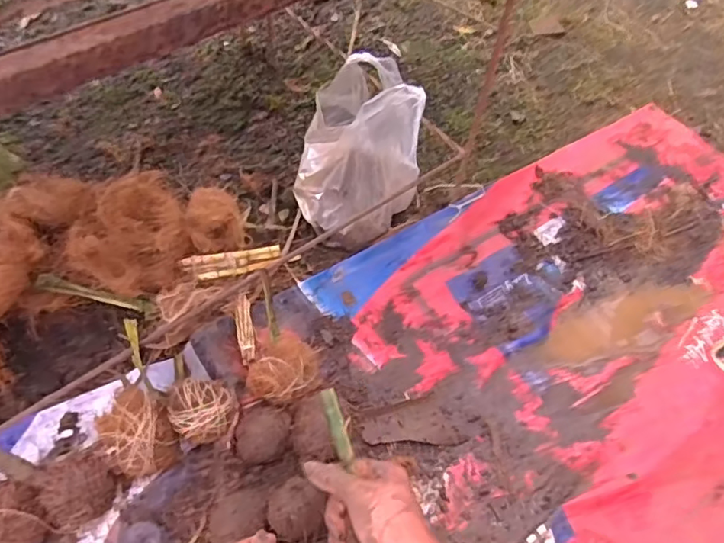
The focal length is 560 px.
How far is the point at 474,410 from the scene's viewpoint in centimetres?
74.9

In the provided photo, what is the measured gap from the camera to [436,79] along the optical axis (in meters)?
1.16

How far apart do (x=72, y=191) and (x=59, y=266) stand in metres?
0.12

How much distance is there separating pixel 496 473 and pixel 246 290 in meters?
0.41

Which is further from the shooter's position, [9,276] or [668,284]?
[668,284]

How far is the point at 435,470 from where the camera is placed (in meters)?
0.70

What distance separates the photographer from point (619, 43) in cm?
138.2

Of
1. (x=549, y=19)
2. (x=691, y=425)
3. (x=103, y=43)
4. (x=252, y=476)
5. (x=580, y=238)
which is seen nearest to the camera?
(x=103, y=43)

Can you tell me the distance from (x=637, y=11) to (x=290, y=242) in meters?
1.22

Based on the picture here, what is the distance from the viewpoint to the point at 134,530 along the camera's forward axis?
0.62 m

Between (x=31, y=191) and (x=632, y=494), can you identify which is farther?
(x=31, y=191)

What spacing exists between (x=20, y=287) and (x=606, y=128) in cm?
105.9

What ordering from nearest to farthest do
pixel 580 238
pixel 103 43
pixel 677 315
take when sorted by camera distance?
pixel 103 43 → pixel 677 315 → pixel 580 238

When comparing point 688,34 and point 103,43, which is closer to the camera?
point 103,43

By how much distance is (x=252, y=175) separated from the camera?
0.93 metres

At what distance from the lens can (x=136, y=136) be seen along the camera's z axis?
0.96 metres

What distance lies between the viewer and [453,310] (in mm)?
815

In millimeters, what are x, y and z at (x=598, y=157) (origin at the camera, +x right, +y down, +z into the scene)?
(448, -216, 1065)

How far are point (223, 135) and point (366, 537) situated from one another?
75.8cm

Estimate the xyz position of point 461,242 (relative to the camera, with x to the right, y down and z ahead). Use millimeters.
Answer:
(157, -46, 880)

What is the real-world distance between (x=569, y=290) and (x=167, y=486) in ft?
2.12

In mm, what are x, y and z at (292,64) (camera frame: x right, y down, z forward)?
(-143, -424, 1134)

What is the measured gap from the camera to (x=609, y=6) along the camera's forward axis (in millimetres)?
1476
